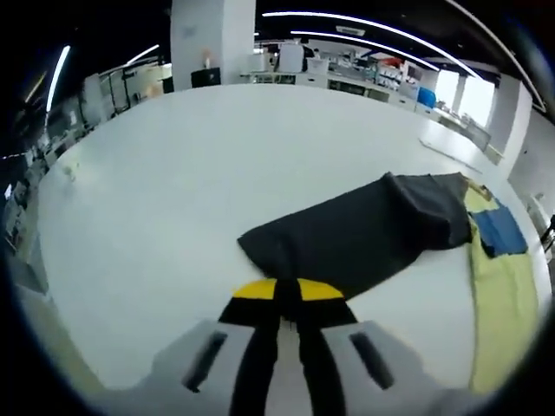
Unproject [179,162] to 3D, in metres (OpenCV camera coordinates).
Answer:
(-0.161, -0.064, 0.243)

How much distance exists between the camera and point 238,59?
6.417 ft

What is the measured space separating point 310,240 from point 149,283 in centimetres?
14.5

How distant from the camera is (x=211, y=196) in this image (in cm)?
19.0

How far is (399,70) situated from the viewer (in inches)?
153.20

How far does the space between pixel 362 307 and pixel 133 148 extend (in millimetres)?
487

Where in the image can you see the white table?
(217, 173)

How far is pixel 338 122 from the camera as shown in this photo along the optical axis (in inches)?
15.41

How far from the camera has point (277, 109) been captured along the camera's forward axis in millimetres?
447

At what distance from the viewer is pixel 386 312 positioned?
0.346ft

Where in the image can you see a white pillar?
(213, 39)

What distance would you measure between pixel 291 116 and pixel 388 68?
6.497 meters

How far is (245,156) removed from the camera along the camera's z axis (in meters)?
0.254

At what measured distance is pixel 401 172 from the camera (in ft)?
0.817

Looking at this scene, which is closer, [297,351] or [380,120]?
[297,351]

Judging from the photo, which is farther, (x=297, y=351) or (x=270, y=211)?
(x=270, y=211)

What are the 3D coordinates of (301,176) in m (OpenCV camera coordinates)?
(0.020, -0.034, 0.222)

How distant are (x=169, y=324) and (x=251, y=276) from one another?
0.077 meters

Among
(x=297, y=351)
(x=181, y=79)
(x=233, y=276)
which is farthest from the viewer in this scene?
(x=181, y=79)
